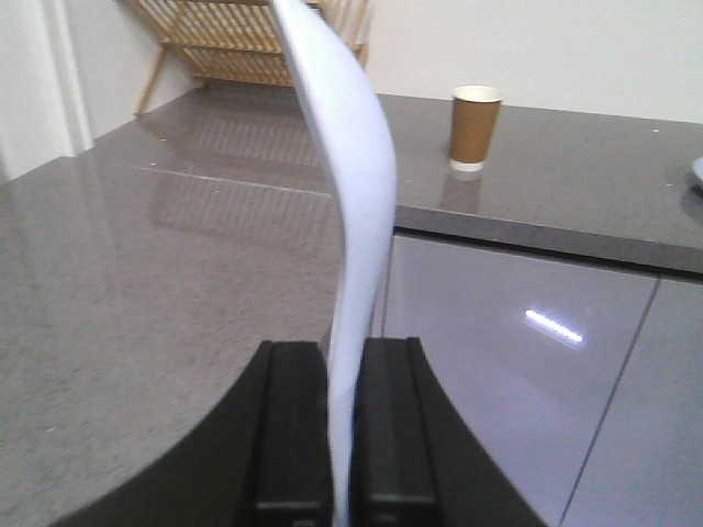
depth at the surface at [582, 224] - 80.4 cm
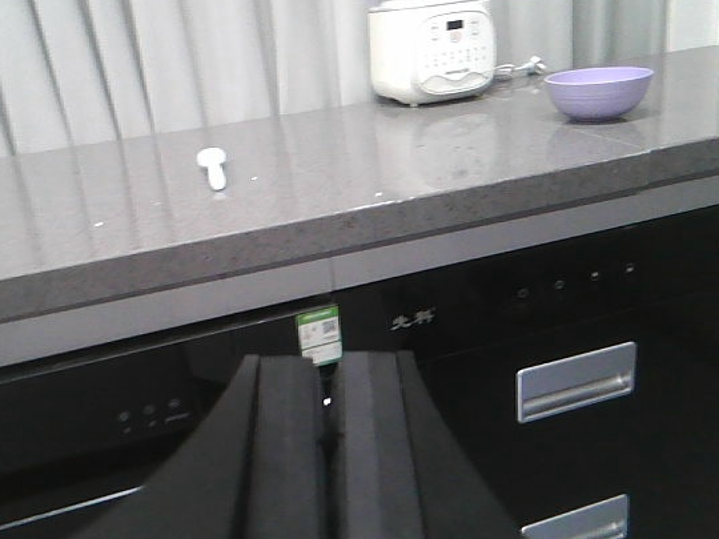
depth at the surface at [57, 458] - 65.4 cm
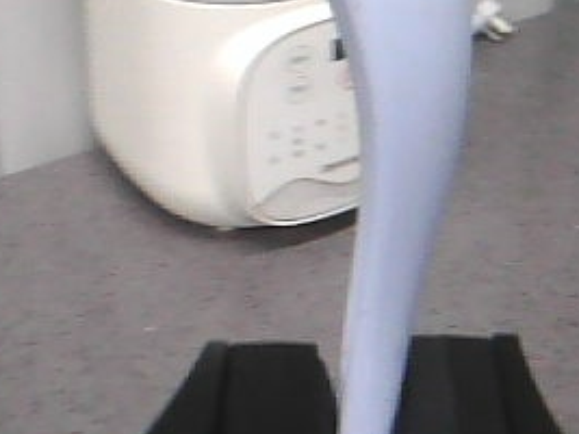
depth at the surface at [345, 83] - 60.8 cm
